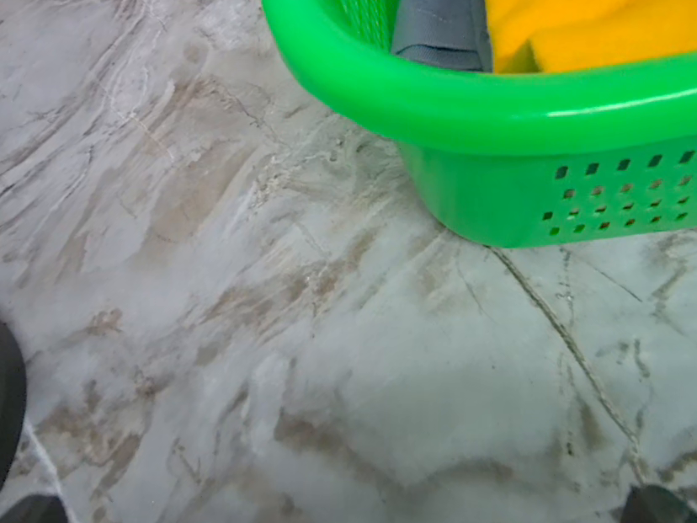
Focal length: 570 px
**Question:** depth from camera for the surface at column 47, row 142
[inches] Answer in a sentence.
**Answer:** The z-distance from the camera to the surface at column 47, row 142 is 10 in.

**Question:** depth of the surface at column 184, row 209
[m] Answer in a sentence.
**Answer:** The surface at column 184, row 209 is at a depth of 0.23 m.

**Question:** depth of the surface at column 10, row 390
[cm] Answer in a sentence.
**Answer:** The camera is separated from the surface at column 10, row 390 by 19 cm.

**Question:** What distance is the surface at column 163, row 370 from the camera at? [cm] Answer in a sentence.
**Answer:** Relative to the camera, the surface at column 163, row 370 sits at a depth of 19 cm.

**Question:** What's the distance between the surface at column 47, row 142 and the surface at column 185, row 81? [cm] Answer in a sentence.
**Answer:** Going straight from the surface at column 47, row 142 to the surface at column 185, row 81 covers 7 cm.

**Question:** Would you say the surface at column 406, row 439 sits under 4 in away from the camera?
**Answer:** No.

